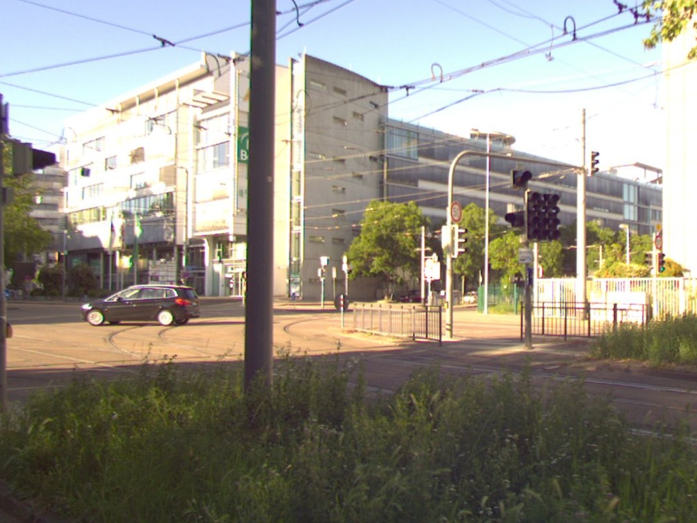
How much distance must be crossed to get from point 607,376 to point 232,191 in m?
65.4

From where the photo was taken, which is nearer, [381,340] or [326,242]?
[381,340]

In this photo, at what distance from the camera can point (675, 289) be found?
33.4 m

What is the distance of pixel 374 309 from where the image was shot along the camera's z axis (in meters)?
20.7

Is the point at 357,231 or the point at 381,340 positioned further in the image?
the point at 357,231

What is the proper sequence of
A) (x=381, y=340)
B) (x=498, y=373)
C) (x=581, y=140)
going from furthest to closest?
(x=581, y=140) > (x=381, y=340) > (x=498, y=373)

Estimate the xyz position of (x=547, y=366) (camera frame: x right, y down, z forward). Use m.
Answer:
(3.75, 1.94, 12.65)

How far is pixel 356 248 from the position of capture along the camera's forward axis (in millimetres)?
72133

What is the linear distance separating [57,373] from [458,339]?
394 inches

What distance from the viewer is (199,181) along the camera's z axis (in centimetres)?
8054

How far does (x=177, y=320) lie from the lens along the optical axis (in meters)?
28.8

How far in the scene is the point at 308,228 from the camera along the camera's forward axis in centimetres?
7363

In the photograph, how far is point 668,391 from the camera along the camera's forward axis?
9.44 meters

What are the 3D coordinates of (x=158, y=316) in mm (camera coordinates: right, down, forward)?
(-7463, 2161, 29301)

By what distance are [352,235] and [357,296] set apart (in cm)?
668

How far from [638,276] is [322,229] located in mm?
43606

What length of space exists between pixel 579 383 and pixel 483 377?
1.70m

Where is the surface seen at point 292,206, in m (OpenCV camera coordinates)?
(-5.72, -5.61, 74.94)

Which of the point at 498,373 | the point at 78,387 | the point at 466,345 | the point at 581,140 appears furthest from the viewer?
the point at 581,140

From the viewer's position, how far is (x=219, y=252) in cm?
8072

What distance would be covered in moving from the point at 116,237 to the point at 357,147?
28.6 m

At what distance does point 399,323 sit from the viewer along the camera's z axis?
18.9 meters

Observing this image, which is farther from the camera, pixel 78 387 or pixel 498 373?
pixel 498 373
